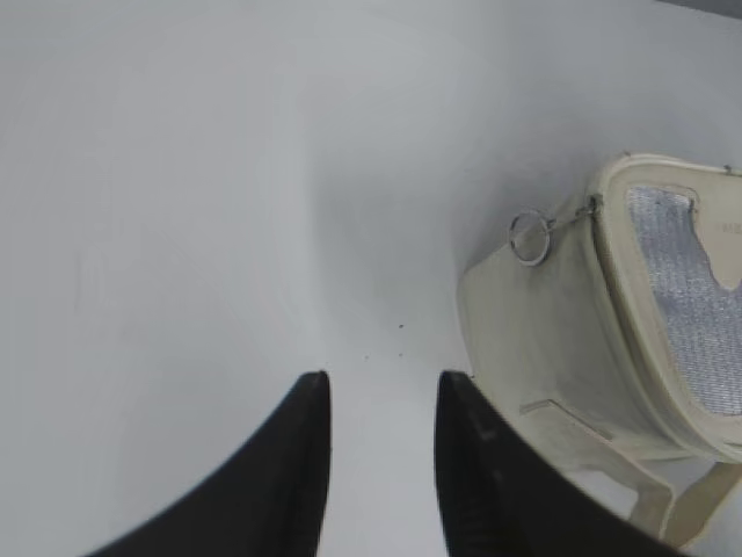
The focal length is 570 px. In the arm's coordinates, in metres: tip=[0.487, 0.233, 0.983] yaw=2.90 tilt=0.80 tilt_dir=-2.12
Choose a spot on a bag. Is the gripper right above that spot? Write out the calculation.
Bag: at (546, 338)
Spot straight below the gripper: (258, 465)
Error right in the image ≈ 0.120 m
Error up in the image ≈ 0.057 m
Image right, in the arm's axes = (cos(yaw), sin(yaw)) = (cos(2.90), sin(2.90)) = (-0.971, 0.239)
Image up, in the arm's axes = (-sin(yaw), cos(yaw)) = (-0.239, -0.971)
Move = error right × image right + error up × image up = 0.120 × (-0.971, 0.239) + 0.057 × (-0.239, -0.971) = (-0.130, -0.027) m
Target = tip + move = (0.487, 0.233) + (-0.130, -0.027) = (0.357, 0.206) m
Length of the move = √((-0.130)² + (-0.027)²) = 0.133 m
Lined up (within 0.02 m)? 0.133 ≥ 0.02, so no
